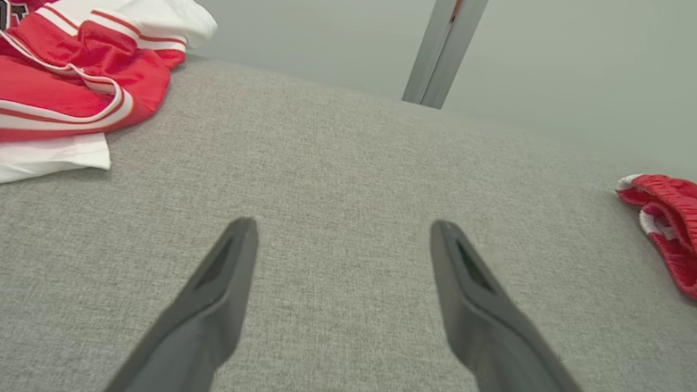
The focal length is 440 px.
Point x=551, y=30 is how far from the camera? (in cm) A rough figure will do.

72 centimeters

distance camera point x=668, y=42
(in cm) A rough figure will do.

73 centimeters

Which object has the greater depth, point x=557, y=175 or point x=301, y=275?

point x=557, y=175

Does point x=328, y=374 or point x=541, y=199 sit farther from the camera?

point x=541, y=199

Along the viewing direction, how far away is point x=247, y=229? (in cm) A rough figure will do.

10 centimeters

